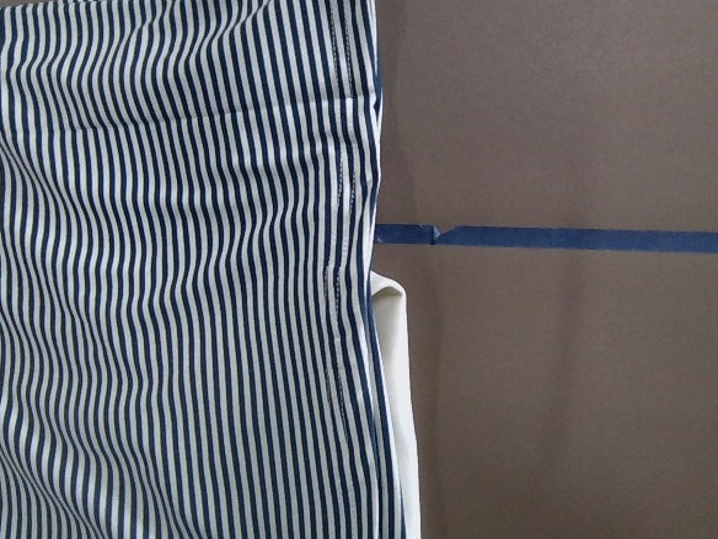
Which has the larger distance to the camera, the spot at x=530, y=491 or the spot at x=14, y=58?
the spot at x=14, y=58
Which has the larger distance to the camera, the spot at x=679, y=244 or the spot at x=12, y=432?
the spot at x=12, y=432
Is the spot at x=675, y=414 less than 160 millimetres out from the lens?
nope
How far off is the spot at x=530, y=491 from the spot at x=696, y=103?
~200 millimetres
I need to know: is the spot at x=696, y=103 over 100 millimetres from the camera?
yep
